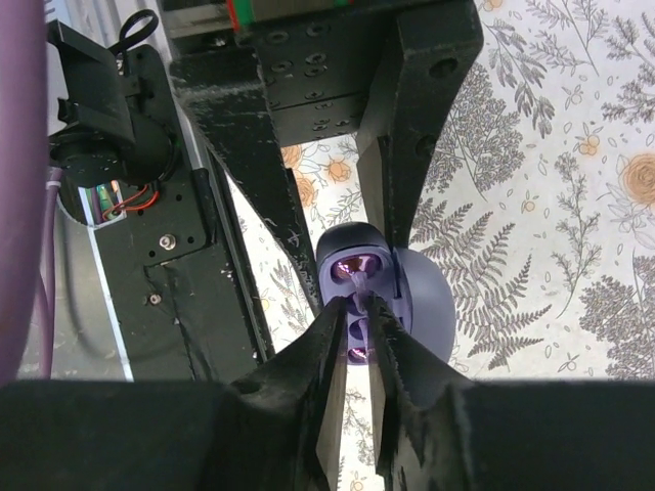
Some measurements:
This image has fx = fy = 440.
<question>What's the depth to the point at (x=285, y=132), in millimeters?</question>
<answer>About 179 millimeters</answer>
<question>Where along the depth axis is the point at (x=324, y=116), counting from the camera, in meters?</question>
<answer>About 0.169 meters</answer>
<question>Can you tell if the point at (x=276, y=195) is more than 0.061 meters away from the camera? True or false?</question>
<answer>True</answer>
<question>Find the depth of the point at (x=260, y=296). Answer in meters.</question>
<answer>About 0.396 meters</answer>
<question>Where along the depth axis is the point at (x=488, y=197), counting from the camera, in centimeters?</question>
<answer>About 35.6 centimeters</answer>
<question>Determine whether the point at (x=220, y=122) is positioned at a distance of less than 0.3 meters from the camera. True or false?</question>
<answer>True</answer>
